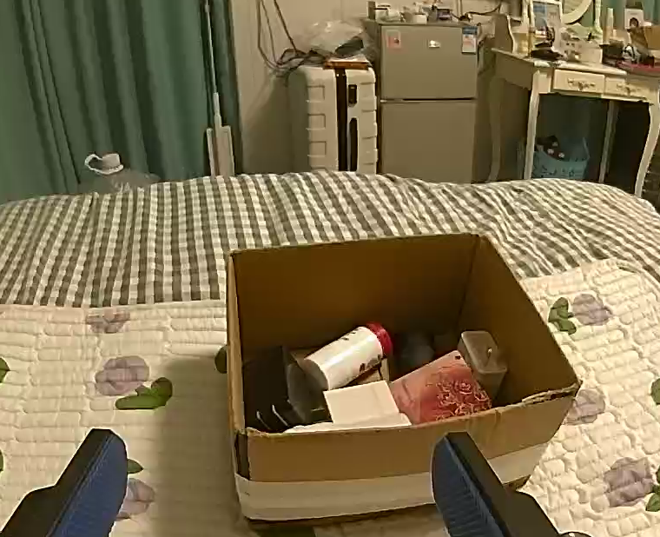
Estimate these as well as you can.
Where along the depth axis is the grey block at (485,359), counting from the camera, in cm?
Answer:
It's 40.8 cm away.
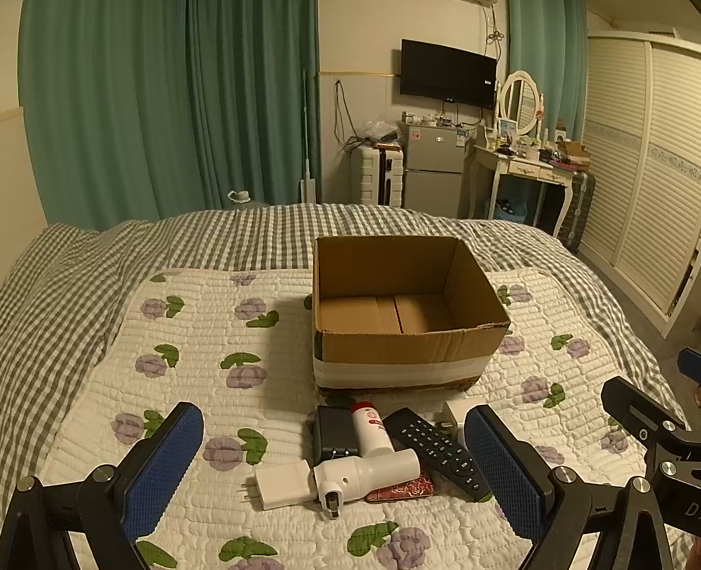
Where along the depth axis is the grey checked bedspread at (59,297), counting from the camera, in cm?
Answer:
It's 38.6 cm away.
